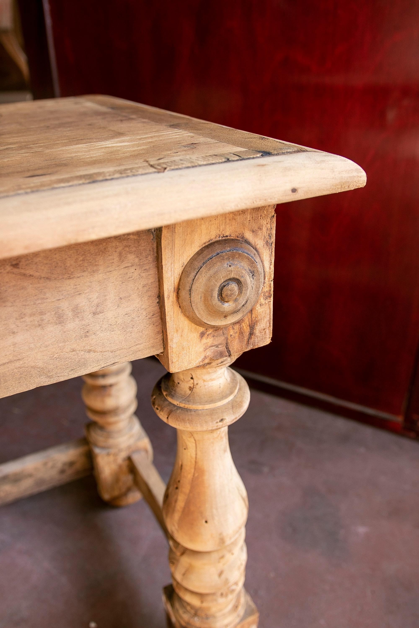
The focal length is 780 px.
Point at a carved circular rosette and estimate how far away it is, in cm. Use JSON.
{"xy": [220, 283], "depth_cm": 65.2}
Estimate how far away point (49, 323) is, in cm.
63.6
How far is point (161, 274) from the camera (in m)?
0.650
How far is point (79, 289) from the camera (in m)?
0.634
